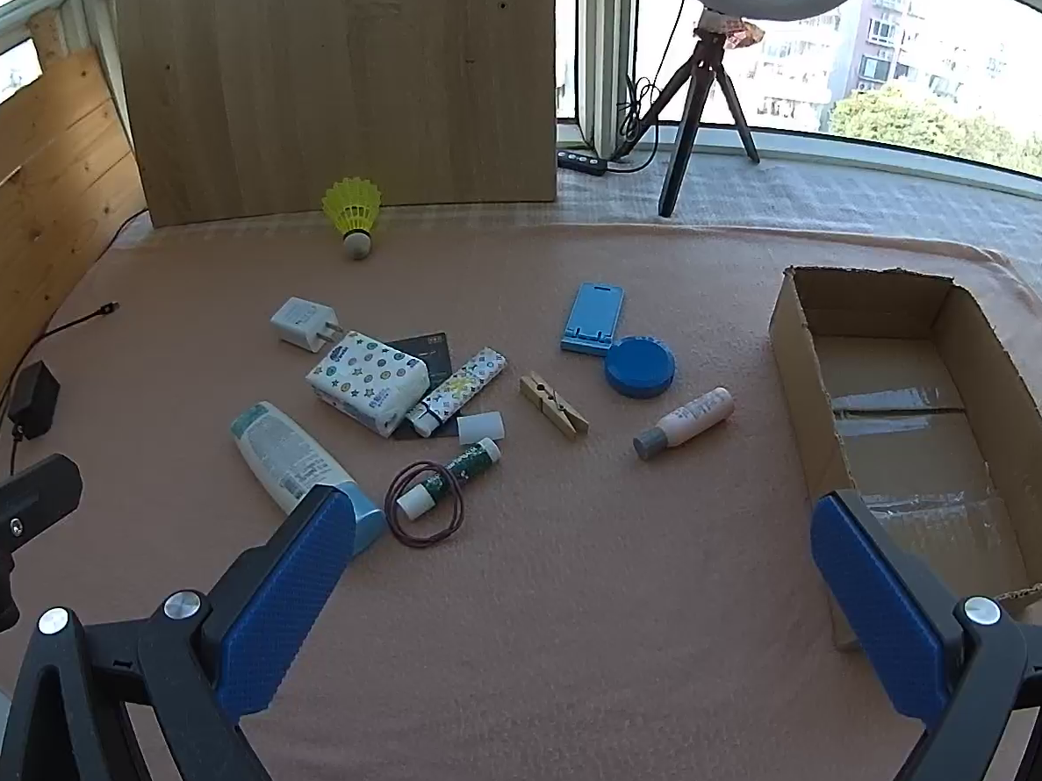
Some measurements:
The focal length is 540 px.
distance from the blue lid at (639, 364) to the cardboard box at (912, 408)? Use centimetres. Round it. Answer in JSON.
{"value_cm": 21}
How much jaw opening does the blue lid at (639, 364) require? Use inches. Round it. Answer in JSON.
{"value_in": 2}
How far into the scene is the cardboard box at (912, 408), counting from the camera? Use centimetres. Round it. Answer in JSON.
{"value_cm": 35}
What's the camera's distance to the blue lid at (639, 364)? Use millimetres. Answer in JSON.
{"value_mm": 373}
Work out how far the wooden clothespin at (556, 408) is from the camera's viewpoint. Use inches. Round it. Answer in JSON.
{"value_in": 14}
